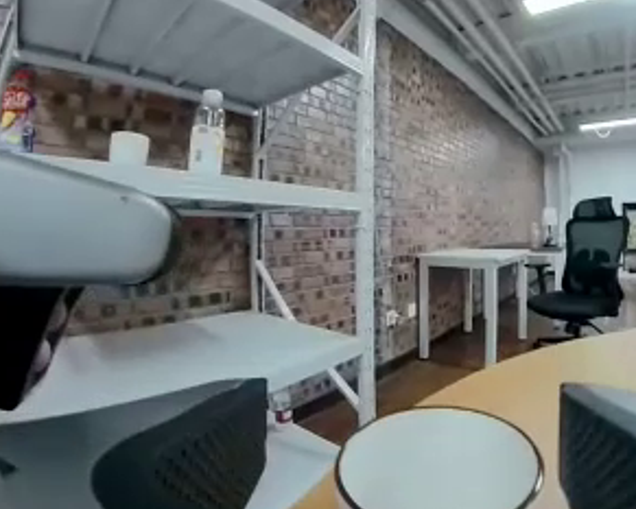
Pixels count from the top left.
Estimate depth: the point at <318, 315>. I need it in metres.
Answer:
Roughly 1.573 m.
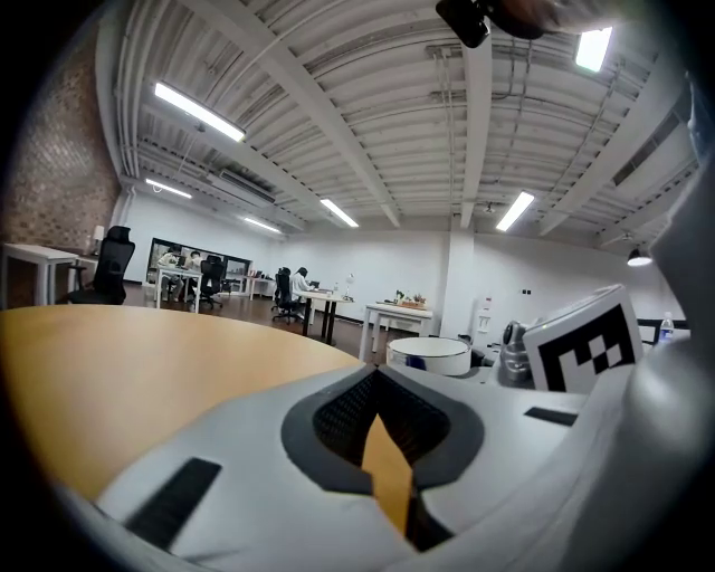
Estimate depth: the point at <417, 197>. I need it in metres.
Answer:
Roughly 2.992 m.
